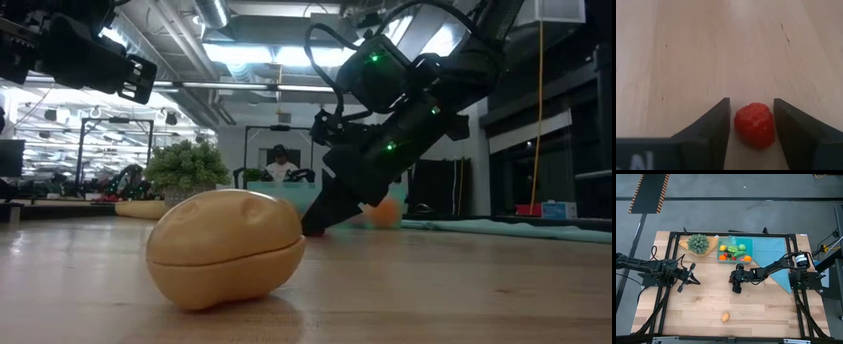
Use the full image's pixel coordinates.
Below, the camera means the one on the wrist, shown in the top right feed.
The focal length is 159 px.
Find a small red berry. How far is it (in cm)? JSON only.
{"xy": [753, 125], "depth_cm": 9.0}
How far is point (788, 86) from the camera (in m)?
0.117
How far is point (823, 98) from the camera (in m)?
0.113
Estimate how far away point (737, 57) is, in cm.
12.8
